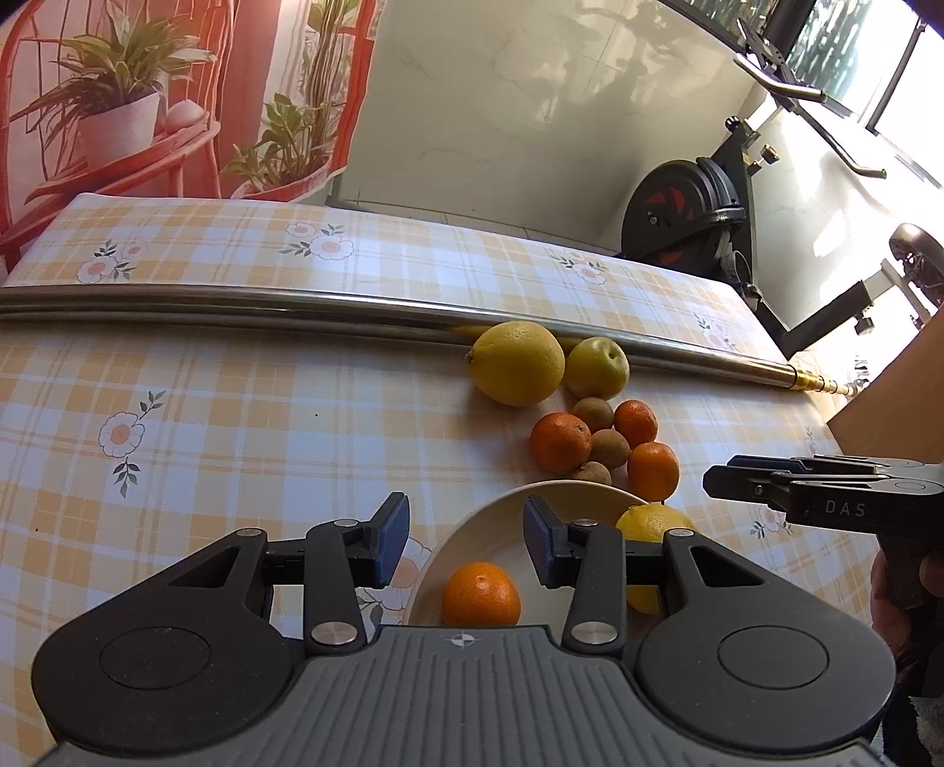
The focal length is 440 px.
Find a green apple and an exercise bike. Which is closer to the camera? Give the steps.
Green apple: pixel (597, 366), depth: about 29.6 cm
Exercise bike: pixel (690, 214), depth: about 108.5 cm
Compare the depths: 29.6 < 108.5
Closer: green apple
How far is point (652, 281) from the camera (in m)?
0.50
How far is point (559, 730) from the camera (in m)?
0.04
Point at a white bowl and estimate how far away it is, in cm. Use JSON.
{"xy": [489, 534], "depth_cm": 21.7}
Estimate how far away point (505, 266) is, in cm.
41.1
